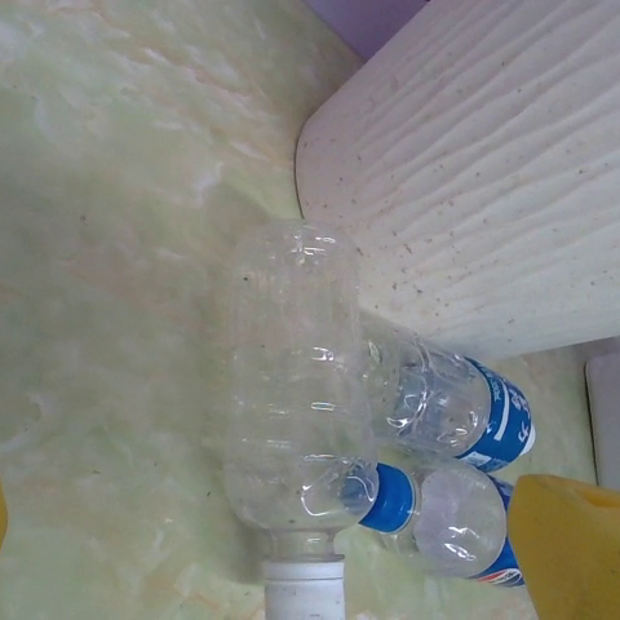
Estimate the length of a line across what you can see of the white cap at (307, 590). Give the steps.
Physical size ≈ 2.8 cm
Endpoints: (265, 591), (343, 590)
Size in the image = √((343 - 265)² + (591 - 590)²) = 78 px
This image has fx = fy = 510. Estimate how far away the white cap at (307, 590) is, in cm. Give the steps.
Depth = focal length × physical size / size in the image = 510 × 2.8 / 78 = 18.3 cm
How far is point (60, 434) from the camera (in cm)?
18.4
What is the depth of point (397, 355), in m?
0.24
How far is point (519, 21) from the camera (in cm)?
21.6
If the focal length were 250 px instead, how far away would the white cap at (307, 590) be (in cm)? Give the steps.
Depth = focal length × physical size / size in the image = 250 × 2.8 / 78 = 9.0 cm
